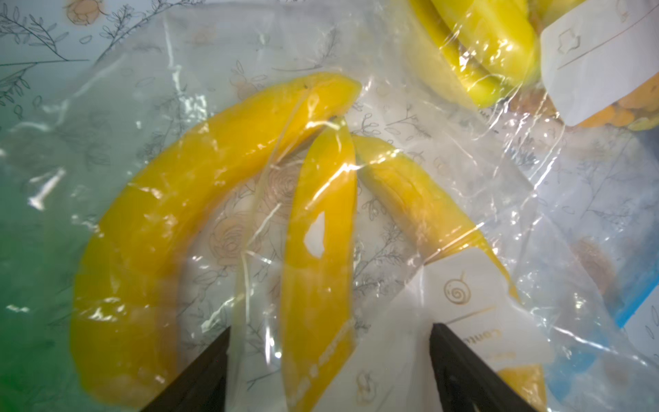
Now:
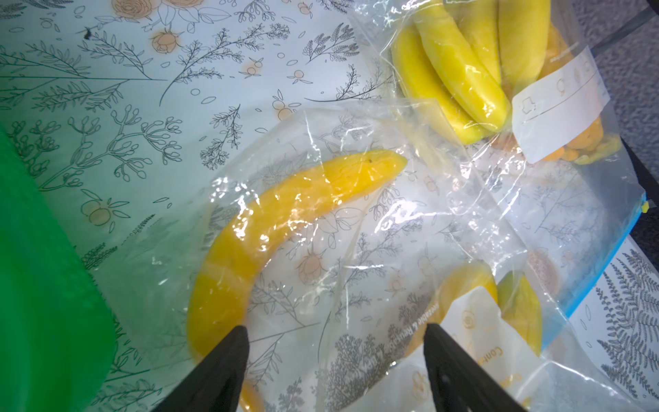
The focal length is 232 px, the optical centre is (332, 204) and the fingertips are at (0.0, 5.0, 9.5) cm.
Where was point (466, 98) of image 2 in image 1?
[473, 34]
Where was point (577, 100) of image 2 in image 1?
[645, 29]
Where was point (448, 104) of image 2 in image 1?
[447, 46]
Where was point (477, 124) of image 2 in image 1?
[489, 75]
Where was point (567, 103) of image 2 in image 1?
[629, 34]
